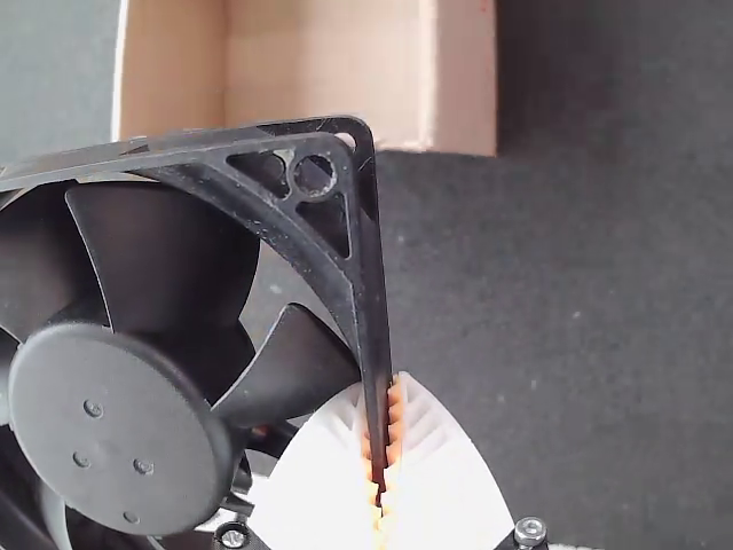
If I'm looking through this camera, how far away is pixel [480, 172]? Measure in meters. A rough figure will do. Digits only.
0.31

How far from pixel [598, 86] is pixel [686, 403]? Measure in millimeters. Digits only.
162

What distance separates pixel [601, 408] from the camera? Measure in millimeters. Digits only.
295

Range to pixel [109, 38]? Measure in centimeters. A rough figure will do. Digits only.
40

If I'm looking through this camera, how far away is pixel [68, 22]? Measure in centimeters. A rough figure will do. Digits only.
43

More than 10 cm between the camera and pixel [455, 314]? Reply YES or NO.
YES.

